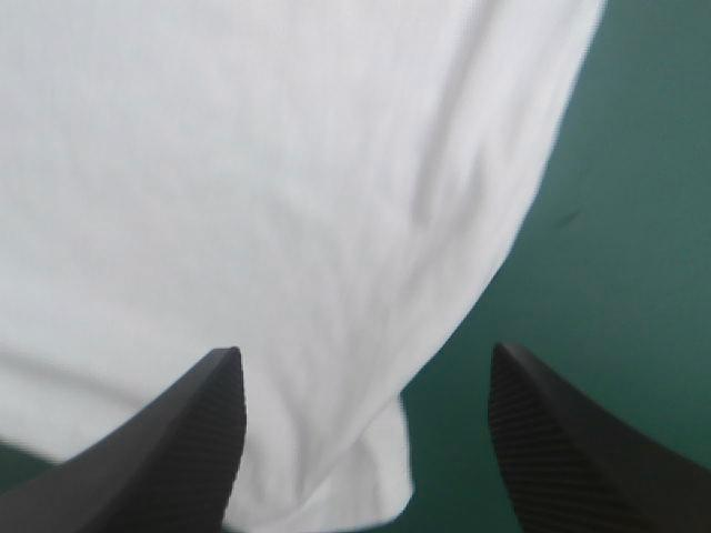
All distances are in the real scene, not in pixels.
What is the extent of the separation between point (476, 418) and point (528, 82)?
5.24 inches

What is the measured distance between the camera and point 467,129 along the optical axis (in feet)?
0.66

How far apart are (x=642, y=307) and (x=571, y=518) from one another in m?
0.15

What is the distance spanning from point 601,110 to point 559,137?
0.02 m

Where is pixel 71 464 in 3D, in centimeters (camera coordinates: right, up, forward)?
(-3.9, -3.1, 7.6)

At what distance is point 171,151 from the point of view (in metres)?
0.21

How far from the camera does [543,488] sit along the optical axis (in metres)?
0.09

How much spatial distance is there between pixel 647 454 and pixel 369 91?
159 millimetres

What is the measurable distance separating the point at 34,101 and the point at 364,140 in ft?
0.42

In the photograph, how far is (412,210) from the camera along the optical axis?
0.694 feet

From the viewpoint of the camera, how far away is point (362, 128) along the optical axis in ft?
0.69

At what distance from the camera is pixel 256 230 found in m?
0.22

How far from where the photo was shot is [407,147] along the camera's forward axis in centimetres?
20.9

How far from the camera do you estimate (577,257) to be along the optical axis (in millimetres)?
211

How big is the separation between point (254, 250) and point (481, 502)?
0.14 metres

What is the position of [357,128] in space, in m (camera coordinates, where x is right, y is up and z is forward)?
(0.001, 0.043, 0.209)

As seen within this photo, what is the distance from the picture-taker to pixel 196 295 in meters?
0.23

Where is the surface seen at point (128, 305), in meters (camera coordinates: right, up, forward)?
(-0.094, -0.027, 0.229)
